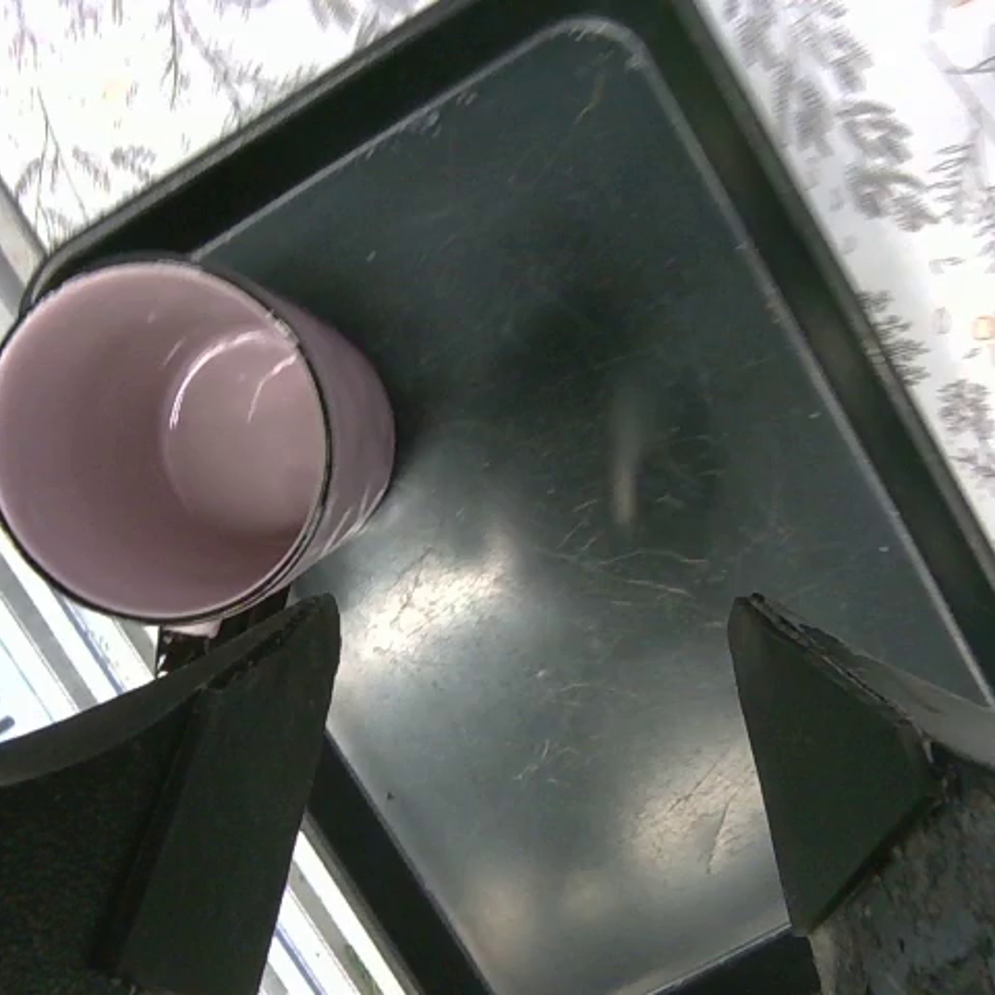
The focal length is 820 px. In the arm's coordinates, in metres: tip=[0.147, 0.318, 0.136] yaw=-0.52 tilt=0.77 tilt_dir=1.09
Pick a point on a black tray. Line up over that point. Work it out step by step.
Black tray: at (593, 519)
Where the gripper would land: (554, 522)
Offset right in the image ≈ 0.013 m
Offset up in the image ≈ 0.001 m
Image right, in the arm's axes = (cos(yaw), sin(yaw)) = (cos(-0.52), sin(-0.52)) = (0.868, -0.497)
Image up, in the arm's axes = (-sin(yaw), cos(yaw)) = (0.497, 0.868)
Move = offset right · image right + offset up · image up = 0.013 · (0.868, -0.497) + 0.001 · (0.497, 0.868) = (0.012, -0.006) m
Goal = tip + move = (0.147, 0.318) + (0.012, -0.006) = (0.159, 0.312) m
Length of the move = √(0.012² + (-0.006)²) = 0.013 m
Lined up to begin with (within 0.02 m)? 0.013 < 0.02, so yes
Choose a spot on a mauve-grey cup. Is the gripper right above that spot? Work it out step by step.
Mauve-grey cup: at (168, 436)
Where the gripper would land: (554, 522)
Offset right in the image ≈ -0.129 m
Offset up in the image ≈ 0.030 m
Image right, in the arm's axes = (cos(yaw), sin(yaw)) = (cos(-0.52), sin(-0.52)) = (0.868, -0.497)
Image up, in the arm's axes = (-sin(yaw), cos(yaw)) = (0.497, 0.868)
Move = offset right · image right + offset up · image up = -0.129 · (0.868, -0.497) + 0.030 · (0.497, 0.868) = (-0.097, 0.090) m
Goal = tip + move = (0.147, 0.318) + (-0.097, 0.090) = (0.050, 0.408) m
Length of the move = √((-0.097)² + 0.090²) = 0.132 m
Lined up (within 0.02 m)? 0.132 ≥ 0.02, so no
